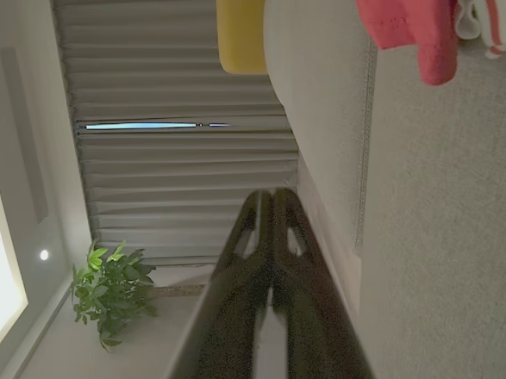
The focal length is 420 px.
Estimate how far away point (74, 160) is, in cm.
382.2
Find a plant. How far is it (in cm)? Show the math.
Location: (112, 283)
Edges: (76, 319), (146, 264)
Span in the image = √((146 - 76)² + (319 - 264)²) = 89 px
Real span ≈ 70.8 cm
Depth = focal length · real span / span in the image = 420 · 70.8 / 89 = 334.1 cm
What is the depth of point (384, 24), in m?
0.25
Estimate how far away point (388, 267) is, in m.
0.33
